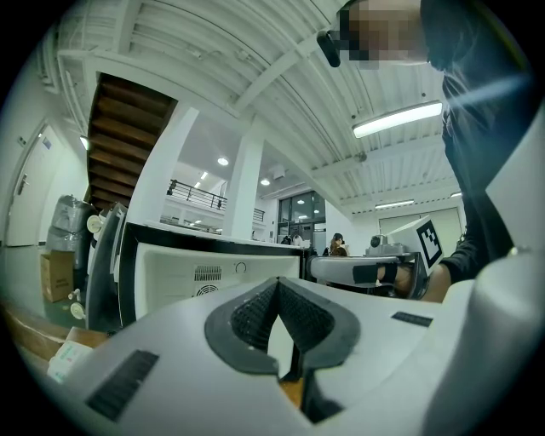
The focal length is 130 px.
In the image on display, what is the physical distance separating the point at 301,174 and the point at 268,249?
240.9 cm

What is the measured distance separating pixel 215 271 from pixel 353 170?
3.072 m

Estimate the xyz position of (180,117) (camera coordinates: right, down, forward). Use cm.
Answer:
(-101.1, -106.0, 100.5)

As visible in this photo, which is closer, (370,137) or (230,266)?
(230,266)

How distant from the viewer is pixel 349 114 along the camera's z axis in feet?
4.289

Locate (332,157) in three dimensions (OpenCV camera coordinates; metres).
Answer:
(1.105, -1.103, 2.213)

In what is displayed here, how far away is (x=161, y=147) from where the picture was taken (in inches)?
35.35

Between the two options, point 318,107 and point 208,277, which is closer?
point 208,277

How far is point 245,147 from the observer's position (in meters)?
1.401

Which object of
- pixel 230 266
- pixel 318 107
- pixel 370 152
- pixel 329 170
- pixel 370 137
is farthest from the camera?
pixel 329 170

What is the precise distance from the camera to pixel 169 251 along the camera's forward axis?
0.150 meters

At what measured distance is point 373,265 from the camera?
0.115 m

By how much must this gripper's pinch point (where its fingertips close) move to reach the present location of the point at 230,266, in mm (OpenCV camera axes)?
(-168, 129, 324)

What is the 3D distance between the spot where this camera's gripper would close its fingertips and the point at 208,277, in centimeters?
37.3

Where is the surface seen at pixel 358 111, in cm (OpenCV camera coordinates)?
(110.2, -137.1, 124.1)

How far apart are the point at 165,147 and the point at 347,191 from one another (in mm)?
3976

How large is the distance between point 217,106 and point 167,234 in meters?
1.709

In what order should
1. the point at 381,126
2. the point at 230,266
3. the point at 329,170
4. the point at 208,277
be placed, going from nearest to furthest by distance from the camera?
the point at 208,277 < the point at 230,266 < the point at 381,126 < the point at 329,170

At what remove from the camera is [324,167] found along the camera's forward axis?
246.3 centimetres

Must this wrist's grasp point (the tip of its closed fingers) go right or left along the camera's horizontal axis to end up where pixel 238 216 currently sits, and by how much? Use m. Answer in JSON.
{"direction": "left", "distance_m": 0.343}

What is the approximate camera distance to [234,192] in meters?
1.267

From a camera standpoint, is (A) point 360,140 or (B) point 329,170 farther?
(B) point 329,170

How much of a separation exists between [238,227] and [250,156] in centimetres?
82.9

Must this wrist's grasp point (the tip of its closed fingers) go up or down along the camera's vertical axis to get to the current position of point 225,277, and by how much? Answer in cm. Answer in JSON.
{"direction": "down", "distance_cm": 16.5}

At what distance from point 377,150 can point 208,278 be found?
9.222 feet

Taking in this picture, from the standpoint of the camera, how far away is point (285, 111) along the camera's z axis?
4.730 ft

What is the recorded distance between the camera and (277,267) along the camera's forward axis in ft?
1.366
